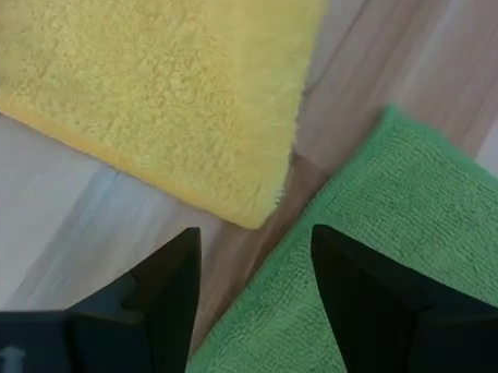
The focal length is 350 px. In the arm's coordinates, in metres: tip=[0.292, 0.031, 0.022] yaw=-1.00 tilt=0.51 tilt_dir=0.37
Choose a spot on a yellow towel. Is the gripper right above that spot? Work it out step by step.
Yellow towel: pixel (147, 68)
Going straight down, the gripper lands at: (239, 240)
Error right in the picture ≈ -0.036 m
Error up in the picture ≈ 0.066 m
Picture right, in the arm's axes = (cos(yaw), sin(yaw)) = (cos(-1.00), sin(-1.00)) = (0.540, -0.841)
Picture up, in the arm's axes = (-sin(yaw), cos(yaw)) = (0.841, 0.540)
Move = error right × picture right + error up × picture up = -0.036 × (0.540, -0.841) + 0.066 × (0.841, 0.540) = (0.036, 0.066) m
Goal = tip + move = (0.292, 0.031) + (0.036, 0.066) = (0.328, 0.097) m
Distance to move = √(0.036² + 0.066²) = 0.075 m
Lined up (within 0.02 m)? 0.075 ≥ 0.02, so no
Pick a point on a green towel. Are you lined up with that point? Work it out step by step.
Green towel: pixel (413, 200)
Going straight down, the gripper lands at: (239, 240)
Error right in the picture ≈ 0.071 m
Error up in the picture ≈ 0.016 m
Picture right, in the arm's axes = (cos(yaw), sin(yaw)) = (cos(-1.00), sin(-1.00)) = (0.540, -0.841)
Picture up, in the arm's axes = (-sin(yaw), cos(yaw)) = (0.841, 0.540)
Move = error right × picture right + error up × picture up = 0.071 × (0.540, -0.841) + 0.016 × (0.841, 0.540) = (0.052, -0.051) m
Goal = tip + move = (0.292, 0.031) + (0.052, -0.051) = (0.344, -0.020) m
Distance to move = √(0.052² + (-0.051)²) = 0.073 m
Lined up (within 0.02 m)? 0.073 ≥ 0.02, so no
